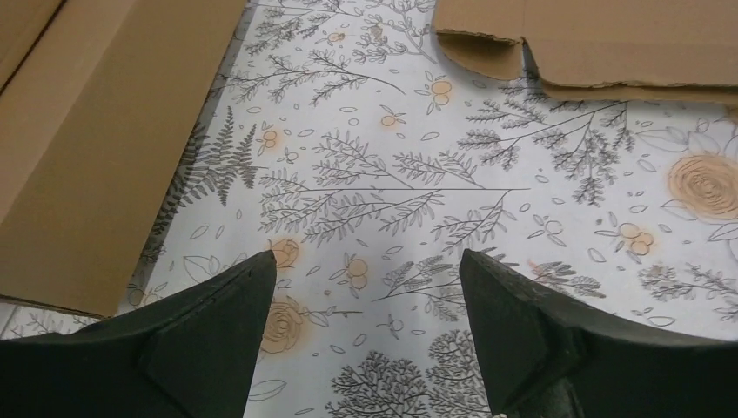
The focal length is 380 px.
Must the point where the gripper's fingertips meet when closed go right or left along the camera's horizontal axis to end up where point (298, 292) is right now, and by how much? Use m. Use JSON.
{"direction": "left", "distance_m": 0.037}

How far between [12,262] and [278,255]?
0.364 ft

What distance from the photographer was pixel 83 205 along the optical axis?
0.17m

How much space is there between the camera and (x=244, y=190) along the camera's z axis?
0.23 m

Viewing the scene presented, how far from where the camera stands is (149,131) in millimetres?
202

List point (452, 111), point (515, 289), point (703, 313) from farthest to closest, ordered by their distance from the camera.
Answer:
point (452, 111) → point (703, 313) → point (515, 289)

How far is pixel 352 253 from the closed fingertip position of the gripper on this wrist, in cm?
5.6

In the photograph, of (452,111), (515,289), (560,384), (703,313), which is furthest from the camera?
(452,111)

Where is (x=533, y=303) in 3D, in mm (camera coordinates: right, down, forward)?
(39, 22, 89)

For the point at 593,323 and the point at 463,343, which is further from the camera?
the point at 463,343

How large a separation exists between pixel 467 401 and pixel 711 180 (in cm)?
17.3

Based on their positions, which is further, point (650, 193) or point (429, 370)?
point (650, 193)

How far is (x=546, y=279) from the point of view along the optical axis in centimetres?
18.6

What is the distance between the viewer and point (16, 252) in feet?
0.49

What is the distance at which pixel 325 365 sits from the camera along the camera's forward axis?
0.18 m

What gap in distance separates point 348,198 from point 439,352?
0.10 meters

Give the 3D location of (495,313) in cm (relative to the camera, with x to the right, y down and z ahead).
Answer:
(3.5, 2.8, 10.4)

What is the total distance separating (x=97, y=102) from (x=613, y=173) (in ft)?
0.88

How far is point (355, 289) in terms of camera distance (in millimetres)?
197

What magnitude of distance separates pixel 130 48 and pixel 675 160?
29.8 centimetres

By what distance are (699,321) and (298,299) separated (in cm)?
19.1

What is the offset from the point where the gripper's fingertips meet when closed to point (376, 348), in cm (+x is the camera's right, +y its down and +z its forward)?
(0.5, 4.8, 3.4)

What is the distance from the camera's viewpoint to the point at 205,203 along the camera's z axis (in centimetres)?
23.1

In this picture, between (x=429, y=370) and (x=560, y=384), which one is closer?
(x=560, y=384)

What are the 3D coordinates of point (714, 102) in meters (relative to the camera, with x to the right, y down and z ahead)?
(0.181, -0.058, 0.195)

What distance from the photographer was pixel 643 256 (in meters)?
0.18

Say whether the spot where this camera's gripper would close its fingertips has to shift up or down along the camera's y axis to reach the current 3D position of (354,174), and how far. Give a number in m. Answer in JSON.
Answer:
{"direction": "up", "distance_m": 0.042}
